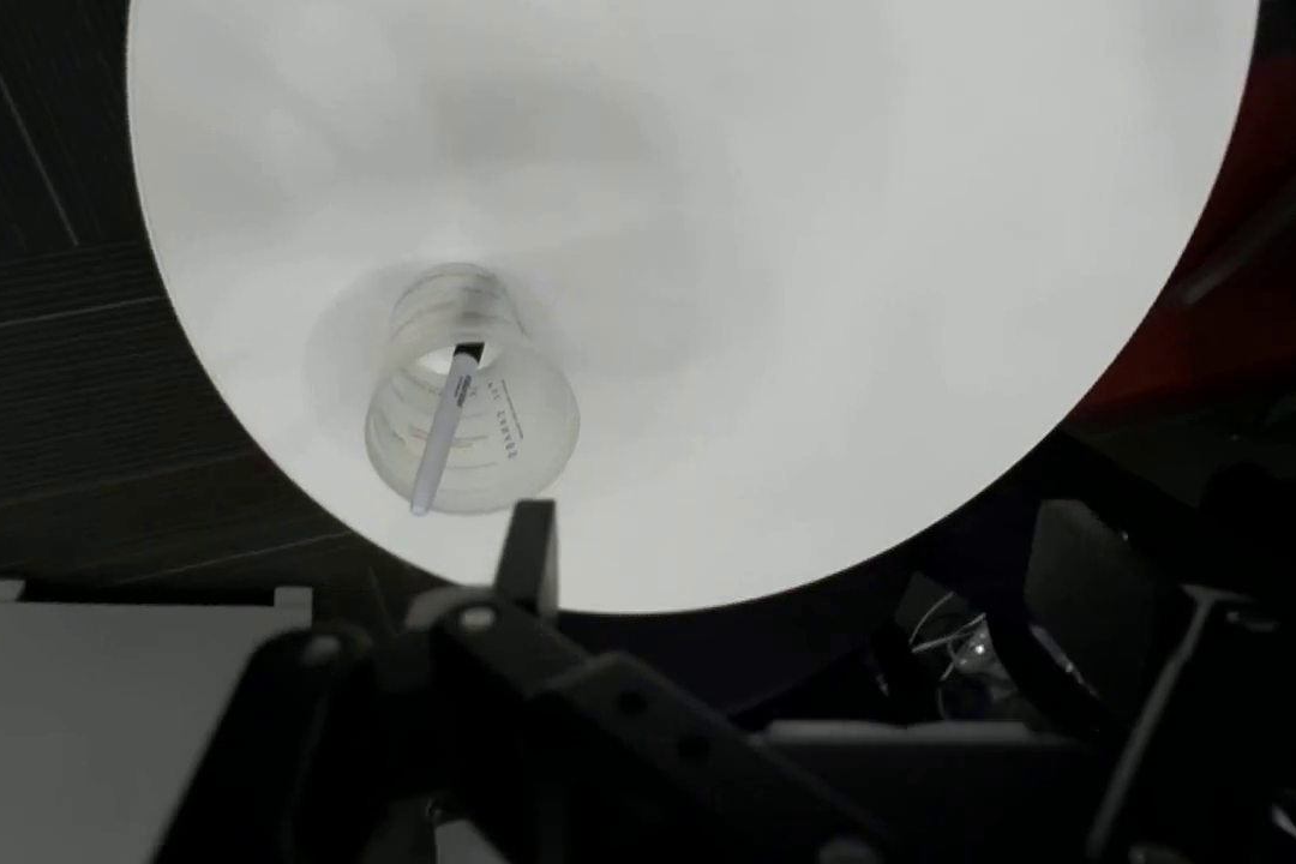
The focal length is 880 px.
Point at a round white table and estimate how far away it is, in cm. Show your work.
Location: (811, 299)
Edge pixels: (174, 307), (1149, 307)
Span in pixels = 1149 − 174 = 975 px
True span ≈ 58.5 cm
Depth = focal length × true span ÷ span in pixels = 880 × 58.5 ÷ 975 = 52.8 cm
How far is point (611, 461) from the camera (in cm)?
54.7
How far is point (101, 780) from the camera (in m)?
1.028
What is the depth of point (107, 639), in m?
1.213
